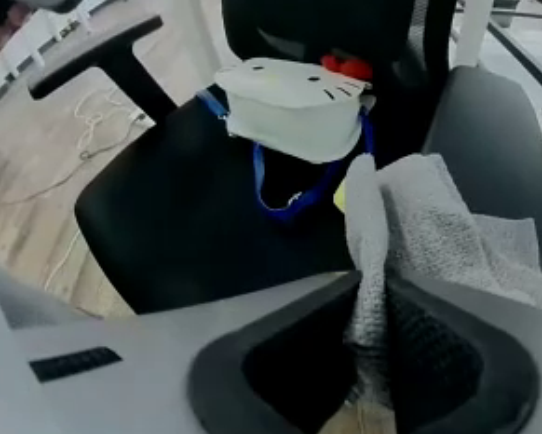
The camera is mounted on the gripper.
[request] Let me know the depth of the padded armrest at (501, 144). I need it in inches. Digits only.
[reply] 5.2
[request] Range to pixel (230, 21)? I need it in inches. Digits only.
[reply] 19.0
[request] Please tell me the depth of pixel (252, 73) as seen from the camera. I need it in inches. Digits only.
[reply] 15.3
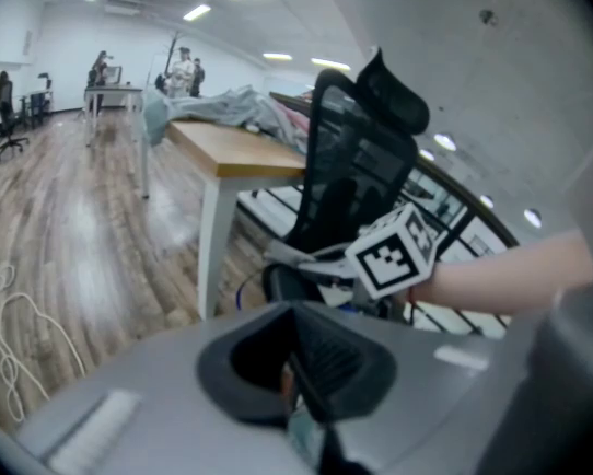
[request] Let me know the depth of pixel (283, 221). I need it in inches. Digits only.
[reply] 55.5
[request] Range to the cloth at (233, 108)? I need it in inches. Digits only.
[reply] 19.1
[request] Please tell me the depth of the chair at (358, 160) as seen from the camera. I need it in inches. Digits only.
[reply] 17.0
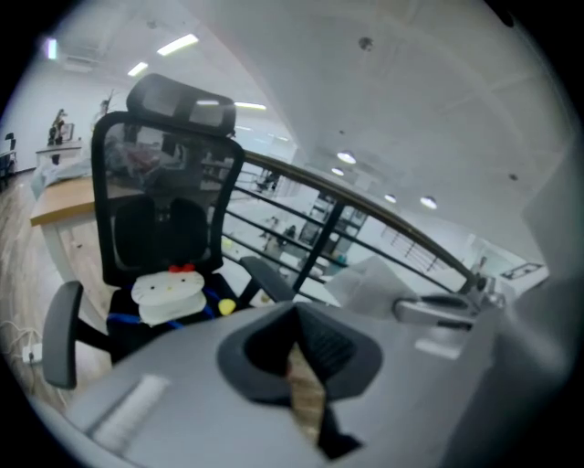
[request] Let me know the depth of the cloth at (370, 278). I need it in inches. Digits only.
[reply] 5.9
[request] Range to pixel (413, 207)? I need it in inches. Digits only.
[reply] 205.1
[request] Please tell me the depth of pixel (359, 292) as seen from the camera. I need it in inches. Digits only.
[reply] 6.1
